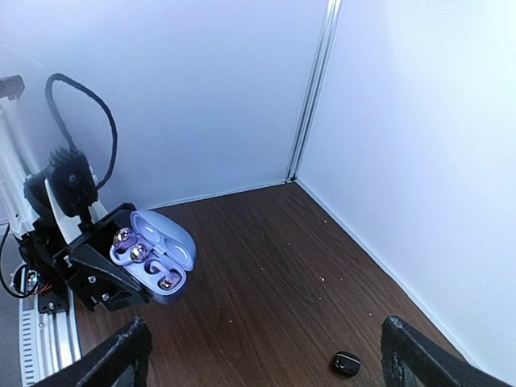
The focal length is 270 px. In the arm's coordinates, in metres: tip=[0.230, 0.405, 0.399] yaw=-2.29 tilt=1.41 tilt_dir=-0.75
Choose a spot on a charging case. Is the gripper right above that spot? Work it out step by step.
Charging case: pixel (169, 243)
Spot straight below the gripper: below the image
Offset right in the image ~ -0.060 m
Offset up in the image ~ 0.084 m
Image right, in the arm's axes = (cos(yaw), sin(yaw)) = (cos(-2.29), sin(-2.29)) = (-0.659, -0.752)
Image up, in the arm's axes = (-sin(yaw), cos(yaw)) = (0.752, -0.659)
Move = offset right * image right + offset up * image up = -0.060 * (-0.659, -0.752) + 0.084 * (0.752, -0.659) = (0.103, -0.010) m
Goal = tip + move = (0.230, 0.405) + (0.103, -0.010) = (0.333, 0.395) m
Length of the move = sqrt(0.103**2 + (-0.010)**2) = 0.103 m
Lined up (within 0.02 m)? 0.103 >= 0.02, so no
